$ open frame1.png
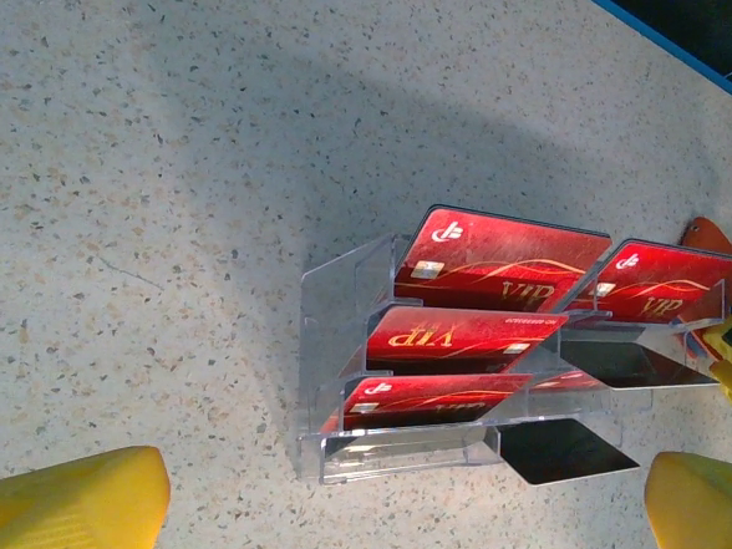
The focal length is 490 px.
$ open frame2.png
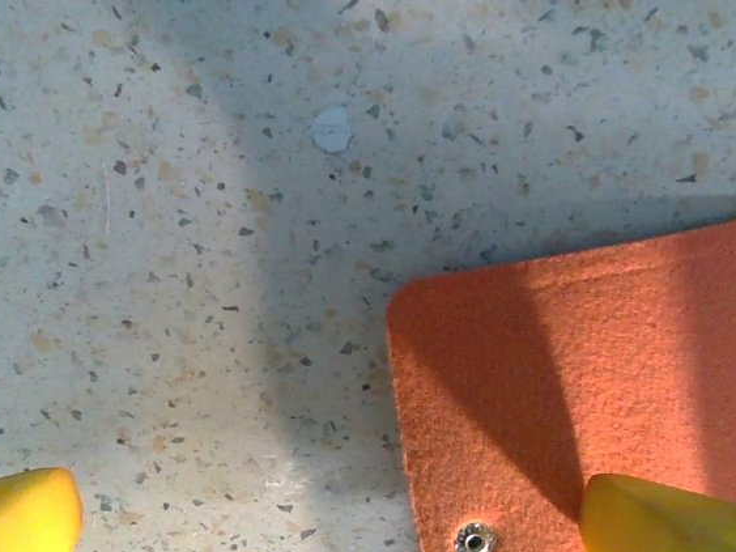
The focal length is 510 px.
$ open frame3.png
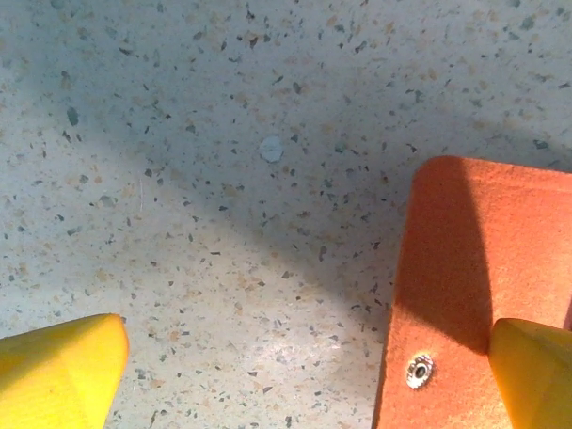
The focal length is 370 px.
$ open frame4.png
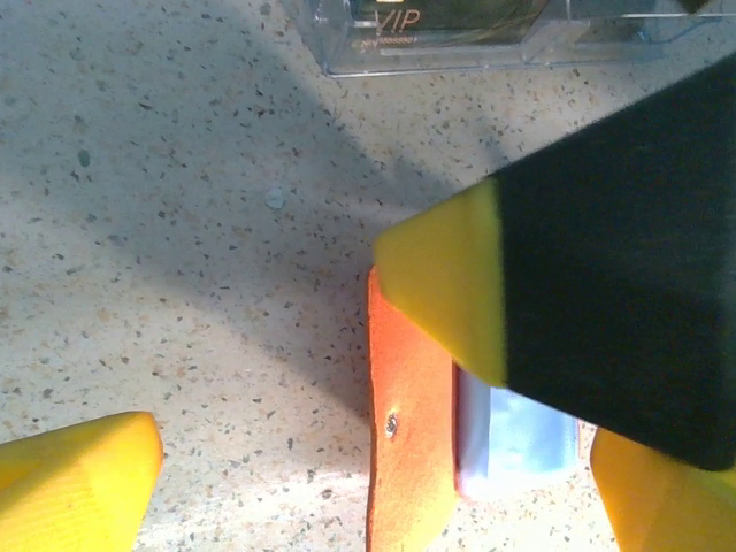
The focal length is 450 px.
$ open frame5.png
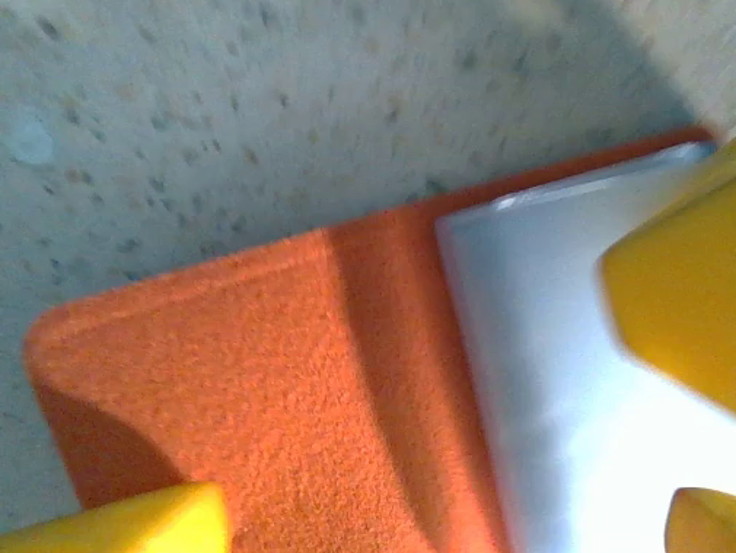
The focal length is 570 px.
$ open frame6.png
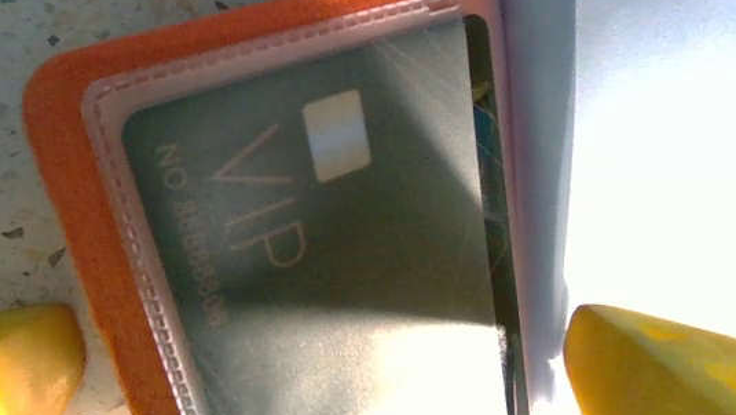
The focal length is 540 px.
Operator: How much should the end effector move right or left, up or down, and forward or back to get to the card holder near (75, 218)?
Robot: 3.0 centimetres to the left, 3.4 centimetres up and 1.4 centimetres back, gripper frame.
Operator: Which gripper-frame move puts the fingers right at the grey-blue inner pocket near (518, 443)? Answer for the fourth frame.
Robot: Move the gripper 6.4 centimetres to the right, 8.4 centimetres down and 7.6 centimetres forward.
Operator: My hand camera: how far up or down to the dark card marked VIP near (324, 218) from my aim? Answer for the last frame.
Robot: 2.8 centimetres up in the tool frame.
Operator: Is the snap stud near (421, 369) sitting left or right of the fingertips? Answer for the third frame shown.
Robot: I'm going with right.
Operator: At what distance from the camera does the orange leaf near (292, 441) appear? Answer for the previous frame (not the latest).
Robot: 11.2 centimetres.
